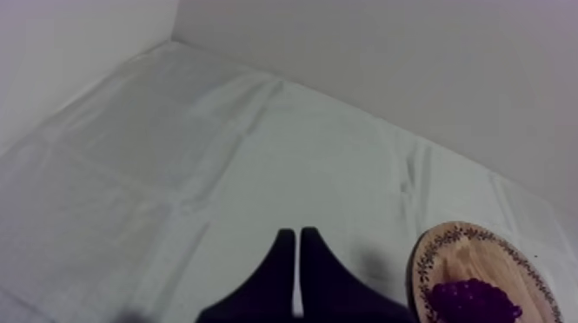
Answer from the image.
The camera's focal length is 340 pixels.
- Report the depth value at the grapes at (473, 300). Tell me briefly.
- Estimated at 30.9 centimeters.
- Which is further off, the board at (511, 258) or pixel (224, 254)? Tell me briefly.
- The board at (511, 258), it's more distant.
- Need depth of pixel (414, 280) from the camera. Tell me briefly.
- It's about 34.6 centimeters away.
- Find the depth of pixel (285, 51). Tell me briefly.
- I'd say 65.1 centimeters.
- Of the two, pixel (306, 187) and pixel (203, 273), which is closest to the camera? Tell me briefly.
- Should be pixel (203, 273).
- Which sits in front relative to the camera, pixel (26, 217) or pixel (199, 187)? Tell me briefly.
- Pixel (26, 217) is closer to the camera.
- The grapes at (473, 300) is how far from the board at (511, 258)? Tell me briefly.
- Straight line: 22.7 centimeters.
